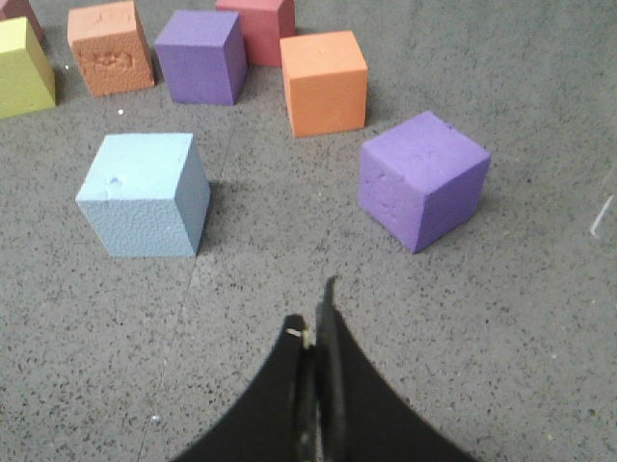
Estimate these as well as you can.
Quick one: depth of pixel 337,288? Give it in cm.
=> 30.3 cm
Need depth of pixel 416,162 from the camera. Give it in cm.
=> 29.1 cm
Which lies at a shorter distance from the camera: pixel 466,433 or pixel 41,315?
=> pixel 466,433
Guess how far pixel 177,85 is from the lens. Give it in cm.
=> 42.9 cm
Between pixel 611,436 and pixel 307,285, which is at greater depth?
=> pixel 307,285
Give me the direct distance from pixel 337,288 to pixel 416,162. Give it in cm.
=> 9.3 cm
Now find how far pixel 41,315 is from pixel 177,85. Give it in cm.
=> 22.8 cm
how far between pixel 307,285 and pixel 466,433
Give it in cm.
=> 12.2 cm
